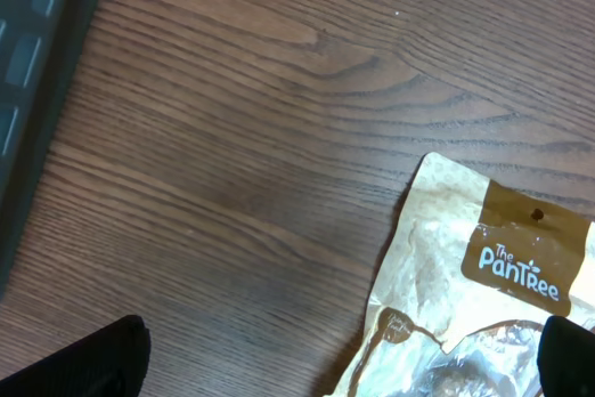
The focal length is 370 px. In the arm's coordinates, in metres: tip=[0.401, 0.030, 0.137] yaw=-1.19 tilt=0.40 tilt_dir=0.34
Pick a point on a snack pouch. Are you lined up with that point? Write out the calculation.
Snack pouch: at (498, 261)
Where the gripper would land: (333, 245)
Error right in the image ≈ 0.097 m
Error up in the image ≈ -0.004 m
Image right, in the arm's axes = (cos(yaw), sin(yaw)) = (cos(-1.19), sin(-1.19)) = (0.372, -0.928)
Image up, in the arm's axes = (-sin(yaw), cos(yaw)) = (0.928, 0.372)
Move = error right × image right + error up × image up = 0.097 × (0.372, -0.928) + (-0.004) × (0.928, 0.372) = (0.032, -0.092) m
New position = tip + move = (0.401, 0.030) + (0.032, -0.092) = (0.433, -0.062) m
Distance to move = √(0.032² + (-0.092)²) = 0.097 m
Lined up (within 0.02 m)? 0.097 ≥ 0.02, so no
